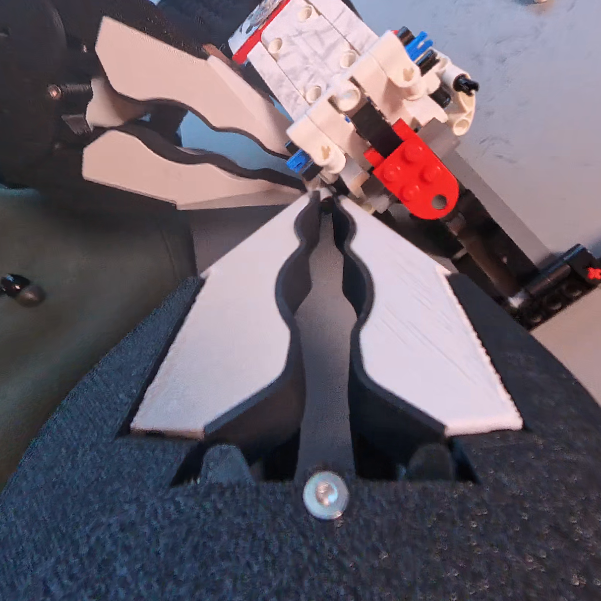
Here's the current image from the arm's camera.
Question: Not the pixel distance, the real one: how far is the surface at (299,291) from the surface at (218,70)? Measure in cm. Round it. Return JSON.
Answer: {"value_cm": 10}

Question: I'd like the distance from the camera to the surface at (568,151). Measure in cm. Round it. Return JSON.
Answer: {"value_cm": 15}

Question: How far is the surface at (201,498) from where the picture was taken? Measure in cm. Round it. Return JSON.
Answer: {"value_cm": 6}

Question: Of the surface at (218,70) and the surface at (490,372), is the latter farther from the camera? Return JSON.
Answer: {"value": false}

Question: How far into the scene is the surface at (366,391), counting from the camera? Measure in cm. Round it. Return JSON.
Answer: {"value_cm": 7}

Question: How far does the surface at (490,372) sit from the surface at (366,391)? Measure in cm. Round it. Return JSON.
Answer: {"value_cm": 2}

